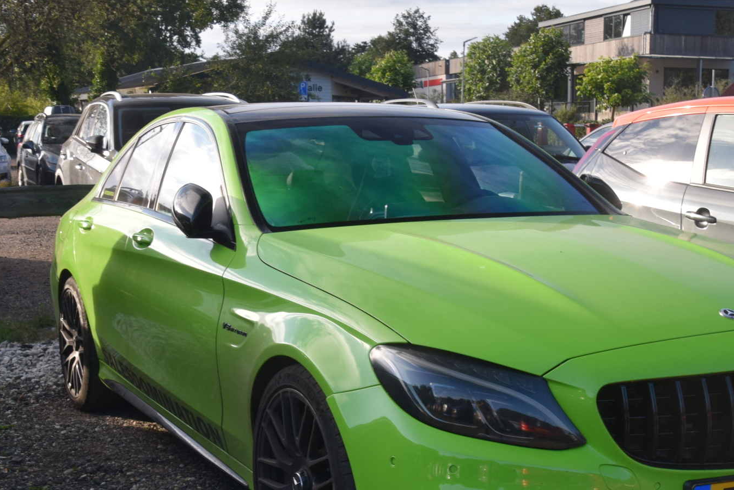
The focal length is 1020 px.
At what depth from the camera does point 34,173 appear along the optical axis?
20009 mm

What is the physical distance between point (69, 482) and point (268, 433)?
1432 mm

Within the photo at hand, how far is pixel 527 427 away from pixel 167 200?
225cm

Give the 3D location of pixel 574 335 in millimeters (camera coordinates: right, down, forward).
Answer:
(549, 240, 2664)

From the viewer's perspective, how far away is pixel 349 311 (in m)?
2.89

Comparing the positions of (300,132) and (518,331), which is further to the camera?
(300,132)

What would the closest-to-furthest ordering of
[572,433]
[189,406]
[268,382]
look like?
[572,433] < [268,382] < [189,406]

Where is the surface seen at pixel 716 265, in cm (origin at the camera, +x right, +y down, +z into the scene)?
(114, 7, 326)

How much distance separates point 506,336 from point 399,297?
0.37 m

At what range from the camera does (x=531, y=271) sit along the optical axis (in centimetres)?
307

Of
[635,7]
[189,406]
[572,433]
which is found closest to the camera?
[572,433]

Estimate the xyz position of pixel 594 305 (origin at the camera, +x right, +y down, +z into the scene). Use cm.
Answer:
(64, 17, 281)

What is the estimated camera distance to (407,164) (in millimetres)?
4036

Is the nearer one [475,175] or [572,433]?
[572,433]

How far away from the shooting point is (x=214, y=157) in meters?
4.01

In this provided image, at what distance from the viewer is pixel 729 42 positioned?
59.1 m

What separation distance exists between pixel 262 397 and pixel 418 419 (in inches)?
30.3

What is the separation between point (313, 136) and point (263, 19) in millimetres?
28536

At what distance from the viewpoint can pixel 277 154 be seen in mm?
3939

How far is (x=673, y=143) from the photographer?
632cm

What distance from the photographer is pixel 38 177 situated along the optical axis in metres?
19.0

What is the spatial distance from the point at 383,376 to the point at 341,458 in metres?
0.27

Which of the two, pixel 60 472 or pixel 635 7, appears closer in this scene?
pixel 60 472
